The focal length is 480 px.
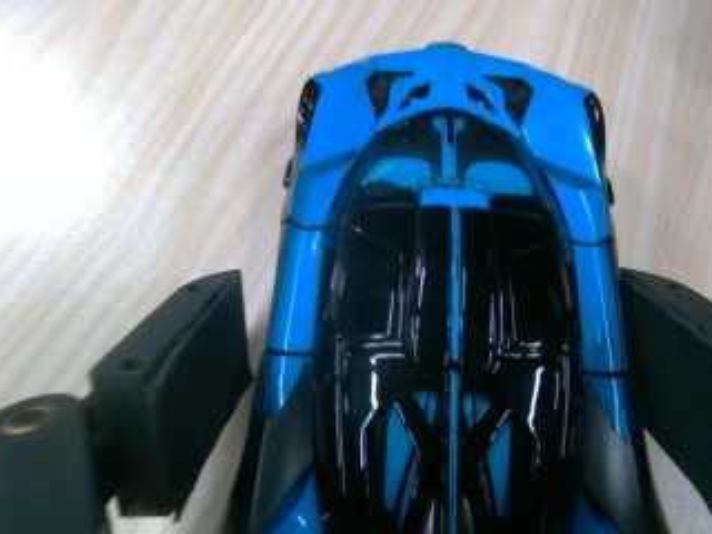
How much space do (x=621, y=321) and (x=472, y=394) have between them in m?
0.030

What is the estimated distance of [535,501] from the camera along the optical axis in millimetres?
62

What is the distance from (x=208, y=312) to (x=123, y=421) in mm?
21

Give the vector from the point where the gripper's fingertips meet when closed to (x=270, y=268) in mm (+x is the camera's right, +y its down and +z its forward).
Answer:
(-35, -7, 4)

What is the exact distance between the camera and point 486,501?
0.061 m

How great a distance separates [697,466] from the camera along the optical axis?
6.5 cm

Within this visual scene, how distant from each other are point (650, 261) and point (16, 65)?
0.624 ft

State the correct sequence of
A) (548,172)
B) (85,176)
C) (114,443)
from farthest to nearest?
(85,176) > (548,172) > (114,443)

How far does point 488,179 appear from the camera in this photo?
8.7cm

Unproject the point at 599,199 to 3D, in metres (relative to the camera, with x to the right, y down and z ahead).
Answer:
(0.048, -0.013, 0.092)

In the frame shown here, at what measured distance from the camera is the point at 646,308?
75mm

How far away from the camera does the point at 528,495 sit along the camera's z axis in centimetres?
6.2

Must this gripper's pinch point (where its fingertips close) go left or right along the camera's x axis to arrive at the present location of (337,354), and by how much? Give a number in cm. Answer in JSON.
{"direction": "left", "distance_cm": 1.8}

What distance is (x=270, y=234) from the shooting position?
121mm

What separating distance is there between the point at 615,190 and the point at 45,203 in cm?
14.8

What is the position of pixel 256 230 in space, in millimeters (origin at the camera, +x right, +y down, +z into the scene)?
(-24, -9, 122)

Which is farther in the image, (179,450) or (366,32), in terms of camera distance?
(366,32)

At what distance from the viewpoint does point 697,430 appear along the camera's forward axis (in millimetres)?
65

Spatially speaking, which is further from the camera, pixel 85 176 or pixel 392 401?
pixel 85 176

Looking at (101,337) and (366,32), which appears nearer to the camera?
(101,337)

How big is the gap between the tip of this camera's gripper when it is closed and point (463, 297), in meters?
0.044

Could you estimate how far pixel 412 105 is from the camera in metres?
0.091

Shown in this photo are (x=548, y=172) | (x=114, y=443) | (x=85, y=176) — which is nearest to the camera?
(x=114, y=443)

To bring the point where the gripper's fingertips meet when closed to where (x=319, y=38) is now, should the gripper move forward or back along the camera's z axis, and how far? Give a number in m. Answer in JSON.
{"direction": "forward", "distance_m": 0.039}

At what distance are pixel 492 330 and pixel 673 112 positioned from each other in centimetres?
10.9

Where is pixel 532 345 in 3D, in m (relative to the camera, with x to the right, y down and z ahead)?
(0.025, 0.011, 0.068)
